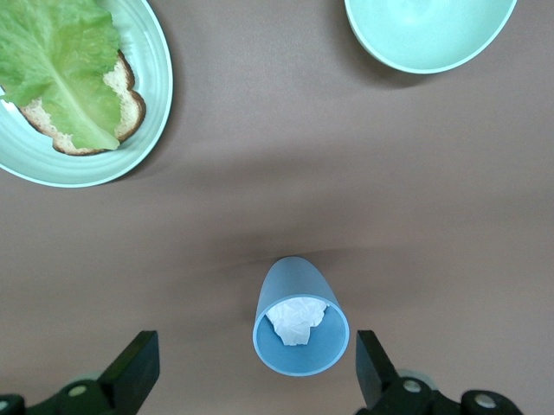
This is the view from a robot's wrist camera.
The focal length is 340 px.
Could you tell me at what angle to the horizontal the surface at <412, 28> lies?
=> 14 degrees
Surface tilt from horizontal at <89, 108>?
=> 51 degrees
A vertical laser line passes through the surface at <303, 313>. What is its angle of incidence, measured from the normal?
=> 21 degrees
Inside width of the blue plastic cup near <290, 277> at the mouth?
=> 74 mm
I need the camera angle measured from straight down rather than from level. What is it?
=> 16 degrees
